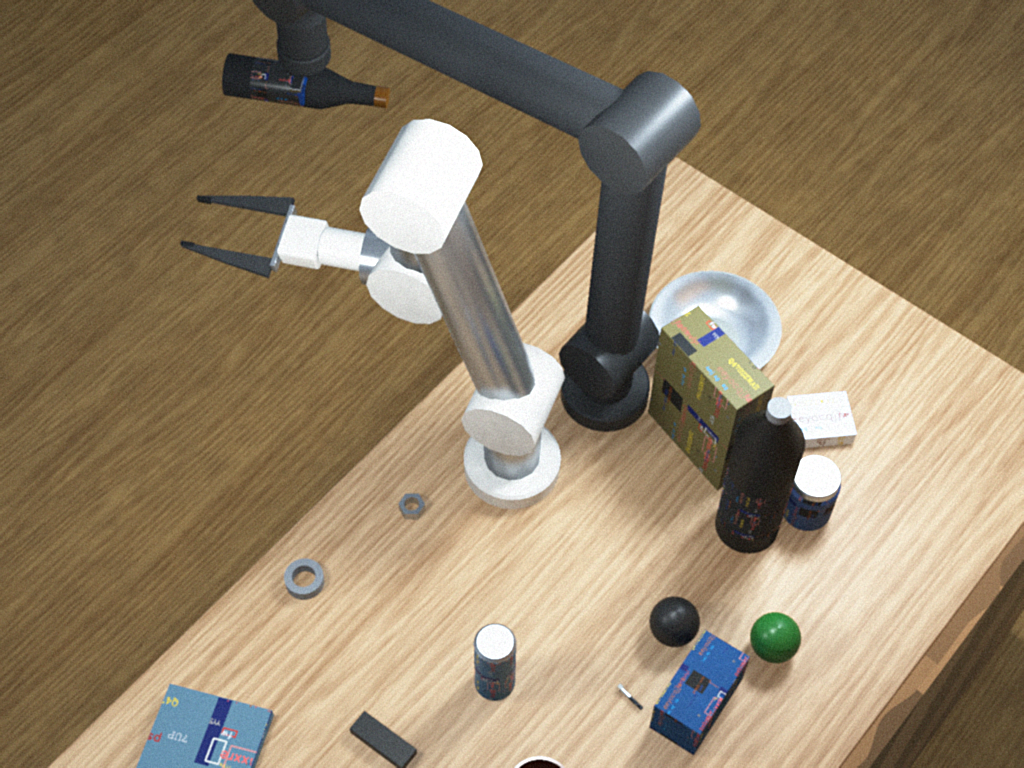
need distance the ball @ (x=674, y=621) to the bottle @ (x=278, y=85)
Report lengths in cm. Number only.
=> 92
Roughly how far is the jar @ (x=813, y=494) from the surface at (x=652, y=286) in the actual scene (cm)? Number only.
=> 46
If I'm looking through this camera, how far away is the bottle @ (x=278, y=85) (cm)? Number only.
=> 230
